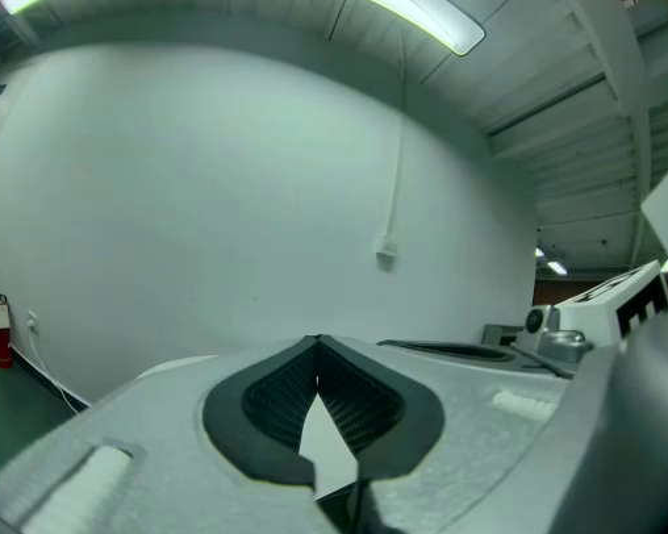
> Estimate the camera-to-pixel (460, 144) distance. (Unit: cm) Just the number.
112.7
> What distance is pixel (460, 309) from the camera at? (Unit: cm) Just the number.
112.6
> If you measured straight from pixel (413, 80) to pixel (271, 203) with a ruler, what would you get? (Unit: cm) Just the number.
134.6
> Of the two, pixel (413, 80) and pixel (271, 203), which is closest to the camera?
pixel (271, 203)
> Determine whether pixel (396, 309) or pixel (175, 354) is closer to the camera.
pixel (175, 354)
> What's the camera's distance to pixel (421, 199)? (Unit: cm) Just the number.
99.6
